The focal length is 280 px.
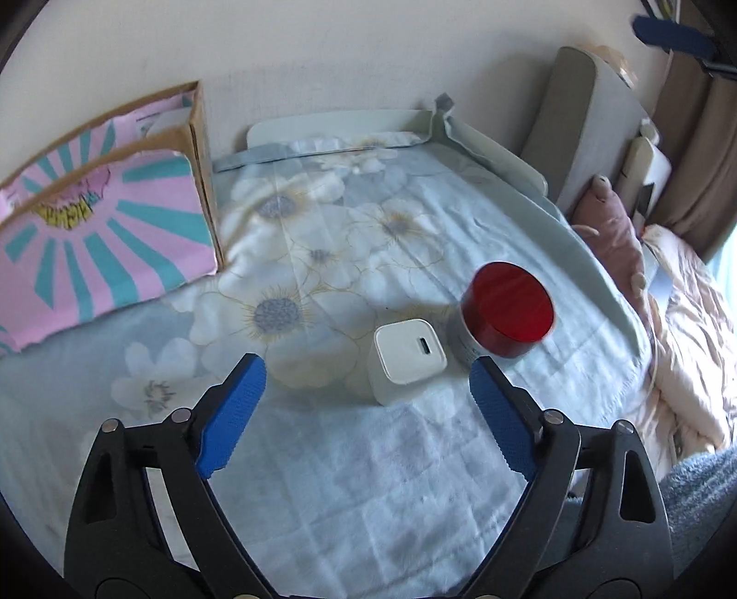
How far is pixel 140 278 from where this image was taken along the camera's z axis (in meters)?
0.14

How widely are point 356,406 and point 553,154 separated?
0.57 meters

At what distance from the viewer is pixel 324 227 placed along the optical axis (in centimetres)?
21.9

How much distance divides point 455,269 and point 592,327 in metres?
0.13

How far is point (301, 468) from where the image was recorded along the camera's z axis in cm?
11.2

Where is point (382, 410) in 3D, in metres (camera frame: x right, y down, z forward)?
(0.007, 0.063, 0.135)

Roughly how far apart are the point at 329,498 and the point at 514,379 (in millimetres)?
125

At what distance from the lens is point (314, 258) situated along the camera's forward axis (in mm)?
196

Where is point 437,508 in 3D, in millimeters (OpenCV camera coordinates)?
(34, 106, 103)

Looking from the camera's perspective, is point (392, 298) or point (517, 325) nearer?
point (517, 325)

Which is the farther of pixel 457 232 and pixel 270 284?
pixel 457 232

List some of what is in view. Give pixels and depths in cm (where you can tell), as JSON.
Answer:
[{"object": "pink plush toy", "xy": [612, 231]}, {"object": "red lid", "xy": [504, 313], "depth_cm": 13.2}, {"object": "grey cushion", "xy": [585, 128], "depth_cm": 34.4}, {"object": "white USB charger cube", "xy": [407, 359], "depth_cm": 11.9}]

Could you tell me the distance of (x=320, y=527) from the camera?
94mm

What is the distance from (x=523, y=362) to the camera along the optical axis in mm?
159

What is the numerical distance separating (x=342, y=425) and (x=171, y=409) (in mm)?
95

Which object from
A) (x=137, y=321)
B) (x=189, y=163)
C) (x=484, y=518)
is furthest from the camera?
(x=137, y=321)

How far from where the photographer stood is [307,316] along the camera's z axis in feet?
0.55

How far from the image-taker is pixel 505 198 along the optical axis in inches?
11.01
